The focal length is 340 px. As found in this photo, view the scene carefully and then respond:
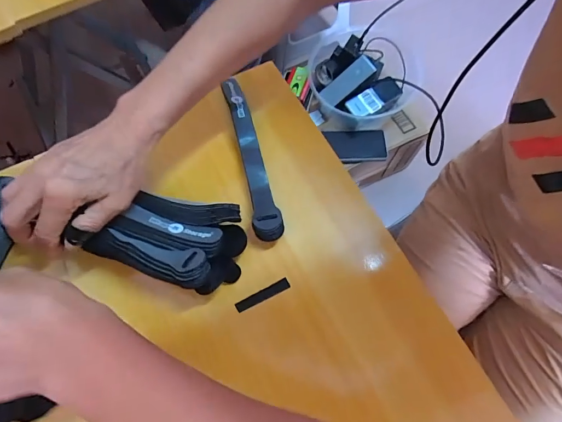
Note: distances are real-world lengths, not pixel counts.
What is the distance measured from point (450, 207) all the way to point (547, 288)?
143 mm

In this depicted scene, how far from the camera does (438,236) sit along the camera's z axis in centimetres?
45.7

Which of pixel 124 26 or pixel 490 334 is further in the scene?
pixel 124 26

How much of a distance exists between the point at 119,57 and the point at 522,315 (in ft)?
3.94

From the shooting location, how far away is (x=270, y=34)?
305mm

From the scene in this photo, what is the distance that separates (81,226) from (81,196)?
28 millimetres

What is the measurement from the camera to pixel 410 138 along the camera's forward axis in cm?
76.7

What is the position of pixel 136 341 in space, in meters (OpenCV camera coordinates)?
(-0.079, 0.071, 0.183)

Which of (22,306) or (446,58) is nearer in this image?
(22,306)

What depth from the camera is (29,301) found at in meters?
0.18

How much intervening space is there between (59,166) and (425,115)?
722 millimetres

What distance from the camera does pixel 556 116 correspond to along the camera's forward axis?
0.23 meters

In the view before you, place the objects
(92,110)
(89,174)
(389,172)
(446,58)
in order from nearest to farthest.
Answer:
(89,174), (446,58), (389,172), (92,110)

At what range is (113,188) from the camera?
267 mm

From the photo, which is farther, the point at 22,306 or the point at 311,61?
the point at 311,61

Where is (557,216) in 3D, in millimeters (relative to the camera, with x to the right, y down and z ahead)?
(195, 4, 245)

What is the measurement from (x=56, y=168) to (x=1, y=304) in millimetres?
116

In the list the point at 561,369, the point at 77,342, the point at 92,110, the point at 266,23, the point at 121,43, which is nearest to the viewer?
the point at 77,342

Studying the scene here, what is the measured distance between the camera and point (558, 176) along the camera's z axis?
246 millimetres

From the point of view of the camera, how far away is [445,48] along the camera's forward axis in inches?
24.87

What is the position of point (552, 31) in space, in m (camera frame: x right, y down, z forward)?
(0.166, -0.110, 0.212)

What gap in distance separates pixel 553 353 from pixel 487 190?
0.707 ft

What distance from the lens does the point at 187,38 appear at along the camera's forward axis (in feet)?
0.97
